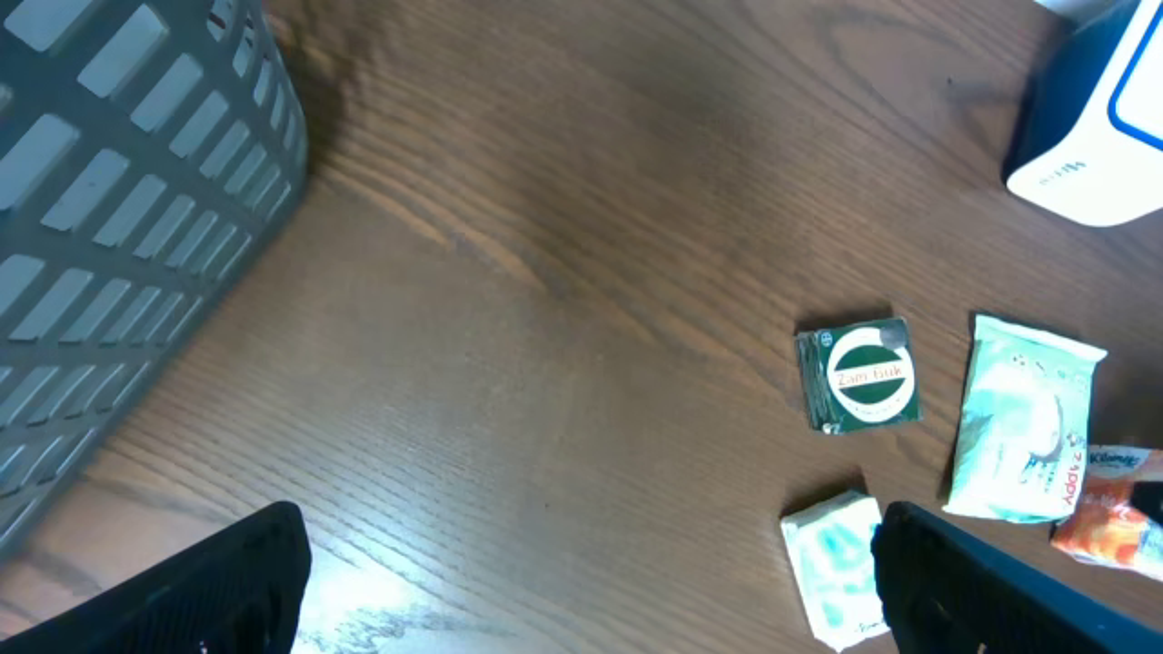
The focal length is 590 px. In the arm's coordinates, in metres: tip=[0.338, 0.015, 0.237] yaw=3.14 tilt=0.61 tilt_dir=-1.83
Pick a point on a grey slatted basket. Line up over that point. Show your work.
Grey slatted basket: at (155, 124)
Spot straight below the gripper: (506, 444)
Gap right in the picture ≈ -0.118 m
Gap up in the picture ≈ 0.107 m
Picture right, in the arm's axes = (cos(yaw), sin(yaw)) = (cos(3.14), sin(3.14)) = (-1.000, 0.002)
Picture up, in the arm's axes = (-sin(yaw), cos(yaw)) = (-0.002, -1.000)
Move = gap right × picture right + gap up × picture up = -0.118 × (-1.000, 0.002) + 0.107 × (-0.002, -1.000) = (0.118, -0.107) m
Goal = tip + move = (0.338, 0.015) + (0.118, -0.107) = (0.456, -0.092) m
Length of the move = √(0.118² + (-0.107)²) = 0.159 m
Already lined up (within 0.02 m)? 0.159 ≥ 0.02, so no
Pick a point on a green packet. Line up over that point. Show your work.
Green packet: at (858, 371)
Spot straight below the gripper: (506, 444)
Gap right in the picture ≈ 0.202 m
Gap up in the picture ≈ 0.042 m
Picture right, in the arm's axes = (cos(yaw), sin(yaw)) = (cos(3.14), sin(3.14)) = (-1.000, 0.002)
Picture up, in the arm's axes = (-sin(yaw), cos(yaw)) = (-0.002, -1.000)
Move = gap right × picture right + gap up × picture up = 0.202 × (-1.000, 0.002) + 0.042 × (-0.002, -1.000) = (-0.202, -0.042) m
Goal = tip + move = (0.338, 0.015) + (-0.202, -0.042) = (0.136, -0.027) m
Length of the move = √((-0.202)² + (-0.042)²) = 0.206 m
Already lined up (within 0.02 m)? 0.206 ≥ 0.02, so no
